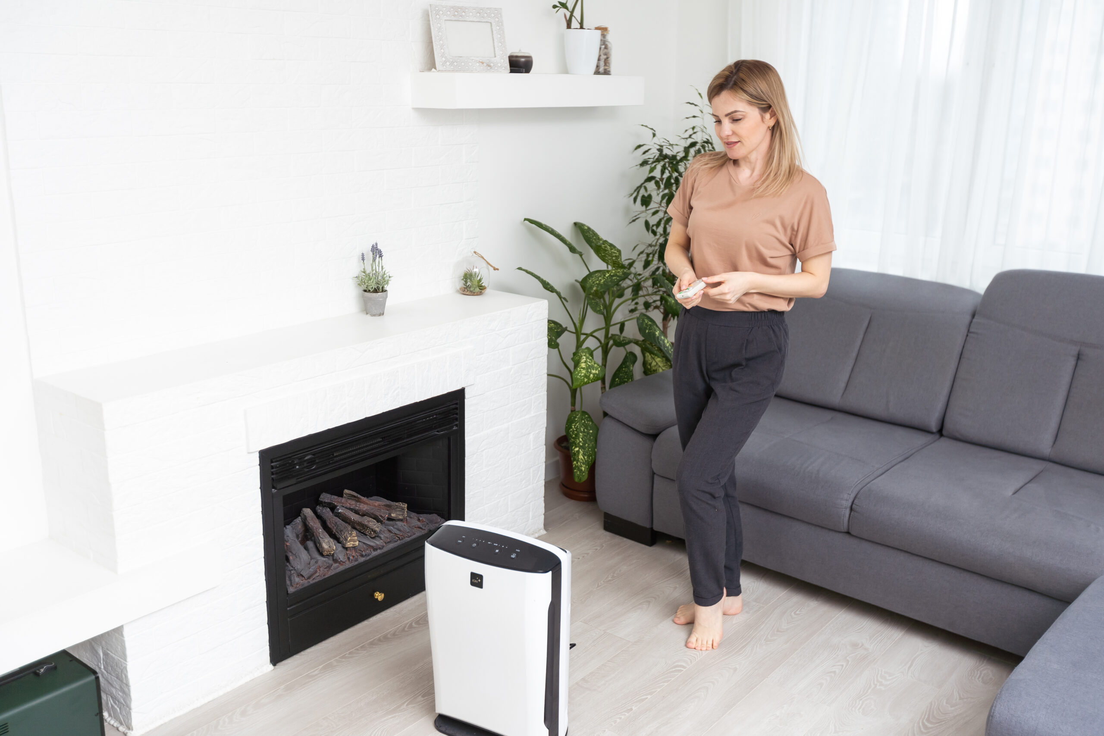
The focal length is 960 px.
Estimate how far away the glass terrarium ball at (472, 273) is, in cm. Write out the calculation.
Endpoints: (474, 256), (473, 295)
True span ≈ 12.6 cm
Apparent span = √((474 − 473)² + (295 − 256)²) = 39 px
Depth = focal length × true span ÷ apparent span = 960 × 12.6 ÷ 39 = 310.2 cm
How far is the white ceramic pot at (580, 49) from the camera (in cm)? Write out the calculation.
Endpoints: (582, 28), (582, 74)
True span ≈ 15.4 cm
Apparent span = 74 − 28 = 46 px
Depth = focal length × true span ÷ apparent span = 960 × 15.4 ÷ 46 = 321.4 cm
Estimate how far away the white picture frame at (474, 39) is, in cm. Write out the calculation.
Endpoints: (431, 39), (505, 39)
True span ≈ 22.0 cm
Apparent span = 505 − 431 = 74 px
Depth = focal length × true span ÷ apparent span = 960 × 22.0 ÷ 74 = 285.4 cm
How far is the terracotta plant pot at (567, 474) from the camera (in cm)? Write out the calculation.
Endpoints: (565, 435), (576, 500)
True span ≈ 24.4 cm
Apparent span = √((576 − 565)² + (500 − 435)²) = 66 px
Depth = focal length × true span ÷ apparent span = 960 × 24.4 ÷ 66 = 354.9 cm
